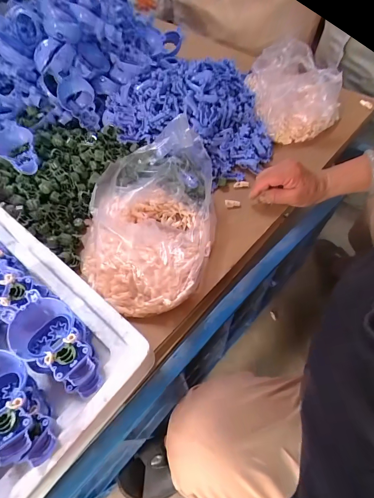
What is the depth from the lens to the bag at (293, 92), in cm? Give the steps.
Edge pixels: (293, 39), (293, 143)
Real size across the view ≈ 18.7 cm
Apparent size = 143 - 39 = 104 px
Focal length ≈ 290 px
Depth = focal length * real size / apparent size = 290 * 18.7 / 104 = 52.1 cm
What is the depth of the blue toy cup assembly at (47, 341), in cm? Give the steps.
Edge pixels: (16, 311), (100, 382)
Real size across the view ≈ 10.9 cm
Apparent size = sqrt((100 - 16)^2 + (382 - 311)^2) = 110 px
Depth = focal length * real size / apparent size = 290 * 10.9 / 110 = 28.7 cm
